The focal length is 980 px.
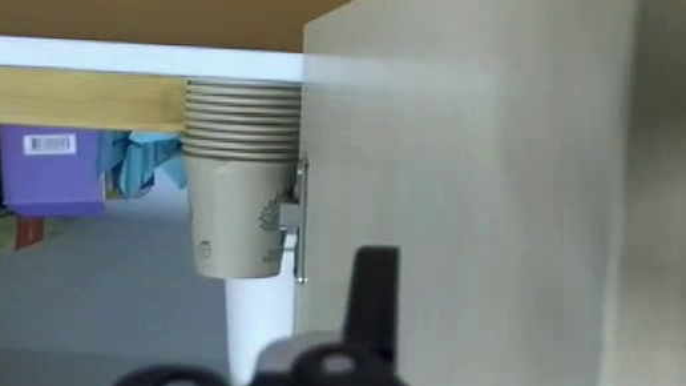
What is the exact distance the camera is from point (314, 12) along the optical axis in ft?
2.74

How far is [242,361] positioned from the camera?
0.70 meters

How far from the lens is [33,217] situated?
0.76m

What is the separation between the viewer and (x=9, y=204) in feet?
2.27

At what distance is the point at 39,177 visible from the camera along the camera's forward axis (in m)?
0.69

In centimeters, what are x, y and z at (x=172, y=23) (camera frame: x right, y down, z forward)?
(-14.4, -14.4, 84.3)

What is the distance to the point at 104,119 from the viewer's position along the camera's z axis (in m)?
0.61

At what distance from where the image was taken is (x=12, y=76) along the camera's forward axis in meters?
0.60

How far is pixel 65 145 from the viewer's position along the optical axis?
690 millimetres

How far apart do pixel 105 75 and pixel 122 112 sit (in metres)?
0.02

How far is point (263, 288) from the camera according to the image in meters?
0.68

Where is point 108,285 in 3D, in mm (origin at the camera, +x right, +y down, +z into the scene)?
(-197, 78, 842)

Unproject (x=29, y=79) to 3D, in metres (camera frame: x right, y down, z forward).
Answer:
(-0.186, -0.068, 0.600)
